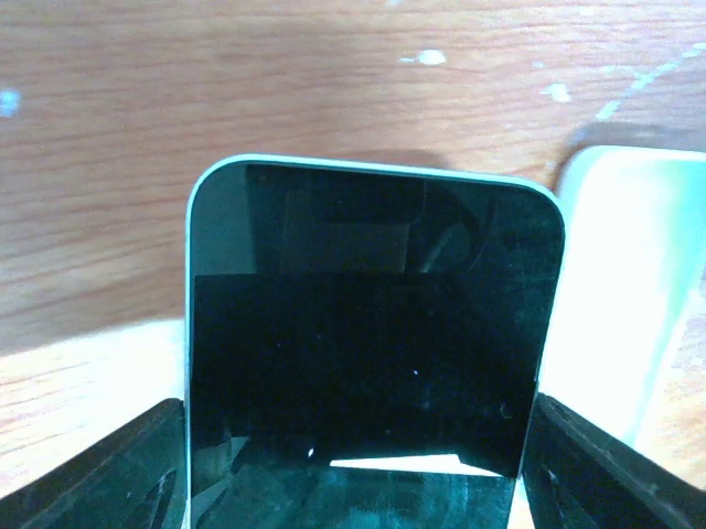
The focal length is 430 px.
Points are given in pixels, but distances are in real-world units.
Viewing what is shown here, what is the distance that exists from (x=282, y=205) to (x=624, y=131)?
0.453 feet

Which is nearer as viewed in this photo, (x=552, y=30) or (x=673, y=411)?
(x=552, y=30)

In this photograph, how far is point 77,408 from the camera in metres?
0.12

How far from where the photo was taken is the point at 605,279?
0.17 metres

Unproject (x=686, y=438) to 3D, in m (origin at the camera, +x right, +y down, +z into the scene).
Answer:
(0.188, 0.096, 0.238)

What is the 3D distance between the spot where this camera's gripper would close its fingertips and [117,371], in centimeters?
7.0

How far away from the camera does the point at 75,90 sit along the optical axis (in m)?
0.10

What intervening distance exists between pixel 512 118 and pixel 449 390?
92 millimetres

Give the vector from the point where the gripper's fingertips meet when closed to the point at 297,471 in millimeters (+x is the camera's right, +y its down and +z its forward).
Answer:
(-13, 11, 0)

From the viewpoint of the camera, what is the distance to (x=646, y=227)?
0.17 metres

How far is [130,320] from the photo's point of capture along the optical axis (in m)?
0.12

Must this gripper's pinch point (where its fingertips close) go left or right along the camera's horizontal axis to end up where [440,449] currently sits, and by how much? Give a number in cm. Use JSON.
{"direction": "right", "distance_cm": 1.8}

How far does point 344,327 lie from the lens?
8.9 cm

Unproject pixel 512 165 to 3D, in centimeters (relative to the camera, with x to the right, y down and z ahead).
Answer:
(5.4, -3.3, 14.2)

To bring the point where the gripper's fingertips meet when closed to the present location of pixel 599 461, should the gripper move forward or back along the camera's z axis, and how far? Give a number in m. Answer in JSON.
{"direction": "back", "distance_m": 0.031}

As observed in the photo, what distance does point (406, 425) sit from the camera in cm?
9.2

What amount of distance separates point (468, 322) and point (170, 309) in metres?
0.08

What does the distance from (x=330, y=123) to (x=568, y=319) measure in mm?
123

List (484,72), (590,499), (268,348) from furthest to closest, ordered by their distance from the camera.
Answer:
1. (484,72)
2. (268,348)
3. (590,499)

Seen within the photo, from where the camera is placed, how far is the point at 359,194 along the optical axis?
0.08 meters

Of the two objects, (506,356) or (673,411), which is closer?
(506,356)

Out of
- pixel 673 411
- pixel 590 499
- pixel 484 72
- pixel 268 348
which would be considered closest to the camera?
pixel 590 499

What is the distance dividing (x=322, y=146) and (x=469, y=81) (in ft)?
0.16

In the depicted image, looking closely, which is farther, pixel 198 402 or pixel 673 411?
pixel 673 411

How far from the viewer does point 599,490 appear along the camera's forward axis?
0.06 m

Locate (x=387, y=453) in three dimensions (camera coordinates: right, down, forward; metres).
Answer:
(0.008, 0.041, 0.094)

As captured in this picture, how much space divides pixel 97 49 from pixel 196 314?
0.211ft
